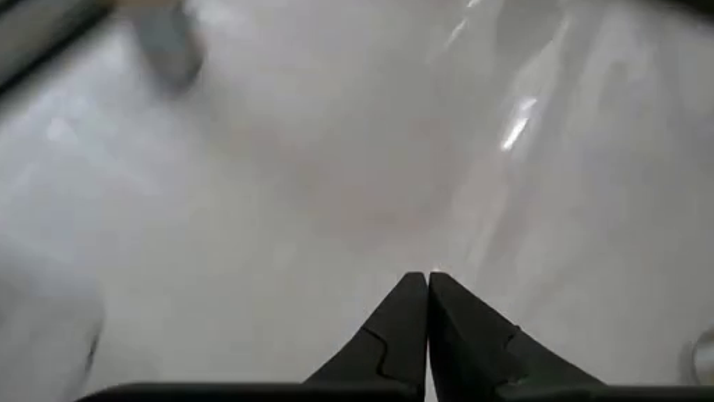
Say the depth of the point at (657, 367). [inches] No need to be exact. 13
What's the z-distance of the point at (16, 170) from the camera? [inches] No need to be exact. 15
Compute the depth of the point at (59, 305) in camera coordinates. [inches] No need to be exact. 13
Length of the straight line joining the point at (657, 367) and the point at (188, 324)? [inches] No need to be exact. 14
